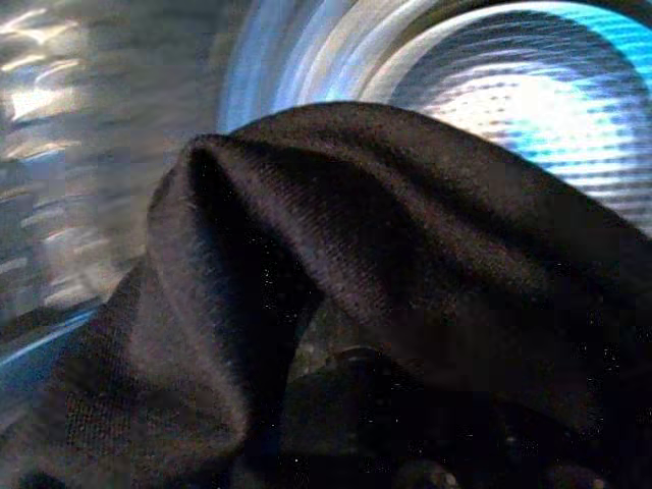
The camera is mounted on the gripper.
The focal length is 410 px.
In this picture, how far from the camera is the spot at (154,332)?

65 mm

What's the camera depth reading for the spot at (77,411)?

64 mm

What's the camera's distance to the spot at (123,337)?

68 mm

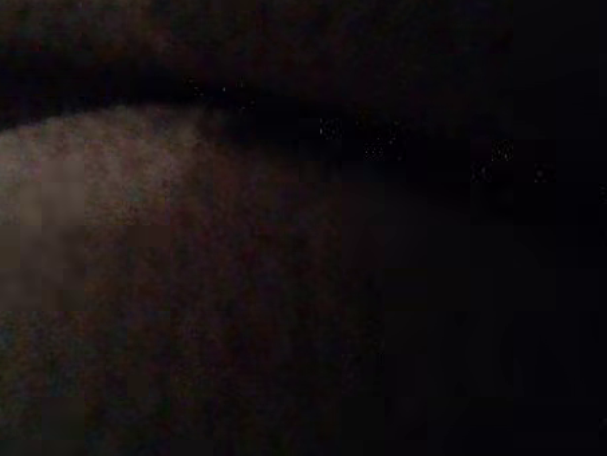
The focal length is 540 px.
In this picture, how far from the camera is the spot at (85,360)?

58 mm

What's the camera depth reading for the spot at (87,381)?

57 mm

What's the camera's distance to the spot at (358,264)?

63 mm

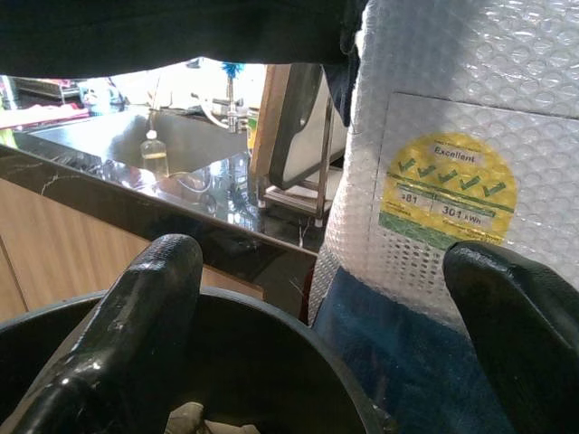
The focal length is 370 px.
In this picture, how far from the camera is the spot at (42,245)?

940 mm

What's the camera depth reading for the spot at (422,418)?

331 mm

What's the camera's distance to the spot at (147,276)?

72 mm

